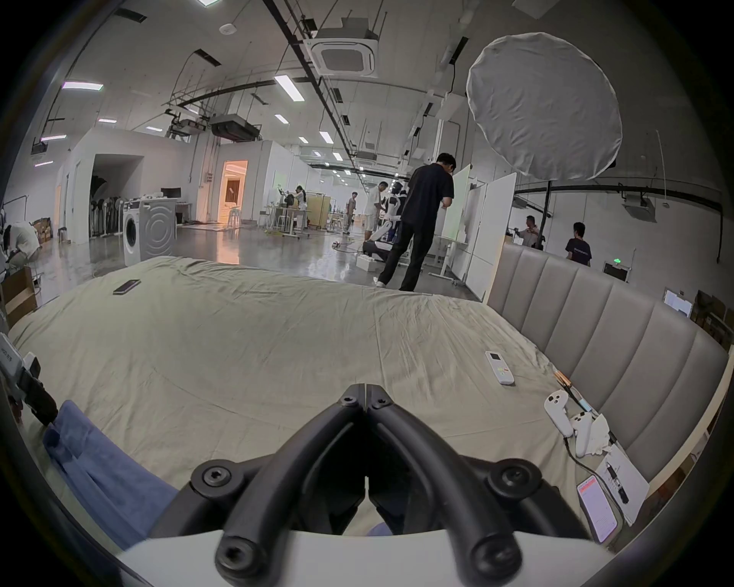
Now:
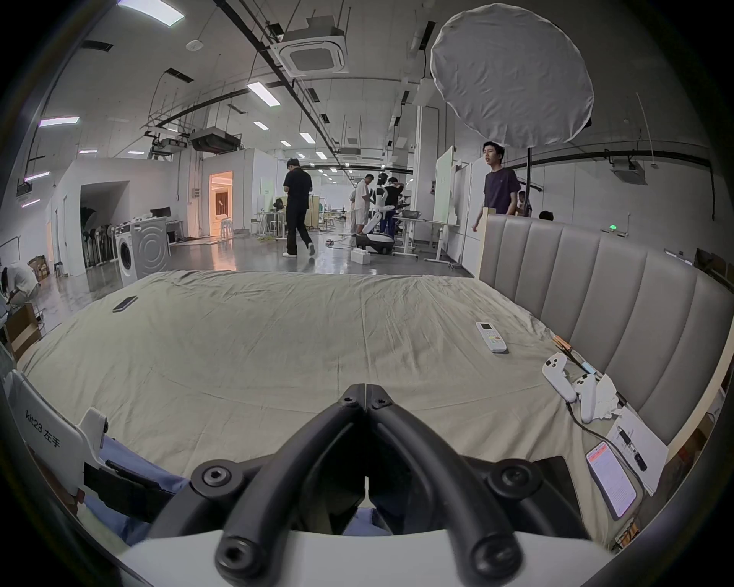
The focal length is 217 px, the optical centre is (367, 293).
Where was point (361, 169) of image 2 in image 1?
[375, 174]
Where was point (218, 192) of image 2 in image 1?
[230, 179]
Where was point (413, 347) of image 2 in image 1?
[427, 373]
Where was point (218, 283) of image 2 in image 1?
[226, 278]
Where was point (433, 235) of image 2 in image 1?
[440, 250]
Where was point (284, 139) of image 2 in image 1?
[303, 135]
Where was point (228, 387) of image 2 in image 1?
[241, 400]
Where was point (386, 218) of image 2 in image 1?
[396, 227]
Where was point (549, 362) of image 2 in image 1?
[552, 398]
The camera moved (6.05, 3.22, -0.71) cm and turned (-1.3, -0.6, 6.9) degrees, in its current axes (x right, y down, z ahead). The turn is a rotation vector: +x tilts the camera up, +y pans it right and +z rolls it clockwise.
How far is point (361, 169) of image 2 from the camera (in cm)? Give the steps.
In image 1: (375, 174)
Lens distortion: too large to triangulate
Depth by eye ≈ 629.5 cm
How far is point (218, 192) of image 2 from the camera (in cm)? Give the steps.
In image 1: (230, 179)
Lens distortion: too large to triangulate
Depth by eye ≈ 579.0 cm
